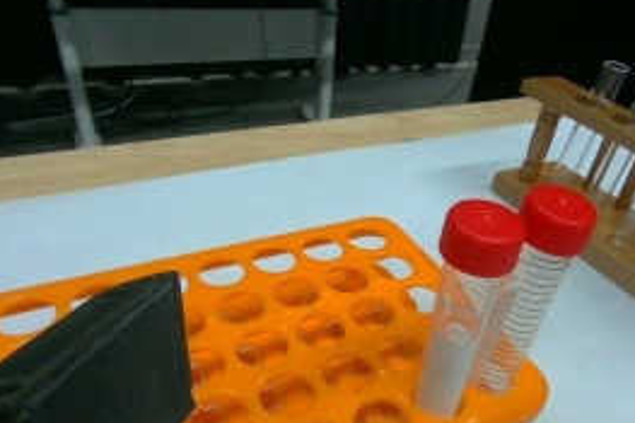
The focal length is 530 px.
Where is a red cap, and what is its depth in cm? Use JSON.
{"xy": [484, 230], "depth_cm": 12.9}
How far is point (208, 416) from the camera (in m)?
0.162
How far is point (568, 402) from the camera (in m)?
0.248
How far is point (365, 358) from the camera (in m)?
0.186
